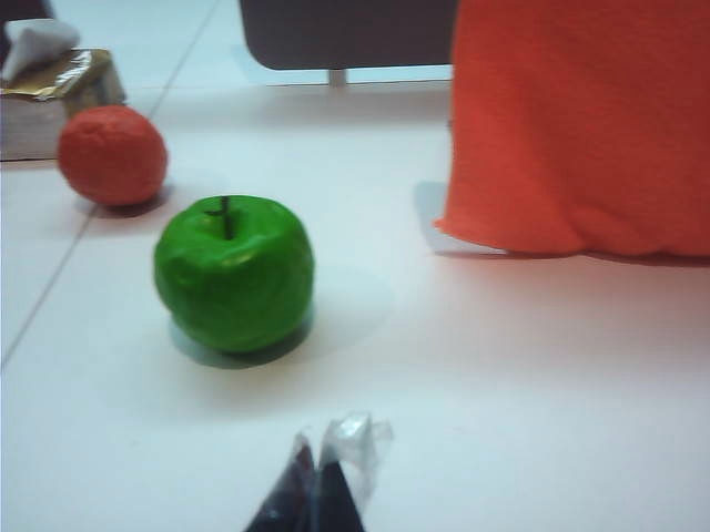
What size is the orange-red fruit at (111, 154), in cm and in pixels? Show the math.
Physical span ≈ 7.1 cm
Edge pixels: (105, 105), (119, 206)
Span in the image = sqrt((119 - 105)^2 + (206 - 105)^2) = 102 px
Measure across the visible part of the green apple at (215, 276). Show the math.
Physical span ≈ 7.7 cm
Edge pixels: (153, 276), (314, 276)
Span in the image = 314 - 153 = 161 px
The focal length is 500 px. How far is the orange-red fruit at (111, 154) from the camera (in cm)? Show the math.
Distance = focal length * physical span / span in the image = 500 * 7.1 / 102 = 34.8 cm
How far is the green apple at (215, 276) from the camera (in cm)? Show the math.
Distance = focal length * physical span / span in the image = 500 * 7.7 / 161 = 23.9 cm
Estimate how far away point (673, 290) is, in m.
0.309
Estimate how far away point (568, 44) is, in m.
0.265
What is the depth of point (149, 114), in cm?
54.0
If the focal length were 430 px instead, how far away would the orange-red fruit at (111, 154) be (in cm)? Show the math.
Distance = focal length * physical span / span in the image = 430 * 7.1 / 102 = 29.9 cm
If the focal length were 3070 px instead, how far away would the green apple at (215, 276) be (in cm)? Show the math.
Distance = focal length * physical span / span in the image = 3070 * 7.7 / 161 = 146.8 cm
